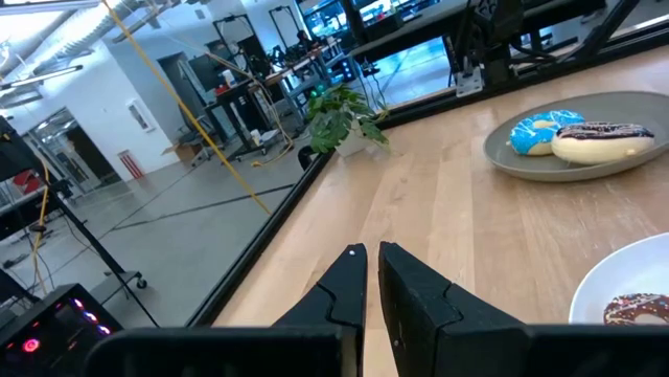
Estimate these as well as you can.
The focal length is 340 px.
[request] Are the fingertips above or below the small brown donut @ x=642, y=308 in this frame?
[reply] Above
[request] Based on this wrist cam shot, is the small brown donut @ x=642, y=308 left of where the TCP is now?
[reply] No
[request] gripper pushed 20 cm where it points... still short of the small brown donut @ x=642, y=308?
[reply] No
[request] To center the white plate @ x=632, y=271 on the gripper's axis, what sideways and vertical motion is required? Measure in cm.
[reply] 19.4 cm right / 7.6 cm down
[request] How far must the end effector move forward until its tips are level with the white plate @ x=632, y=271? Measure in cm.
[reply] 10.3 cm
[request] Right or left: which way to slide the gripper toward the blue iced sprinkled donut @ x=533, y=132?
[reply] Right
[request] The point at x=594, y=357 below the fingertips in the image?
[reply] Yes
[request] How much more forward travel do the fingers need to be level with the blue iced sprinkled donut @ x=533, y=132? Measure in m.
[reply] 0.310 m
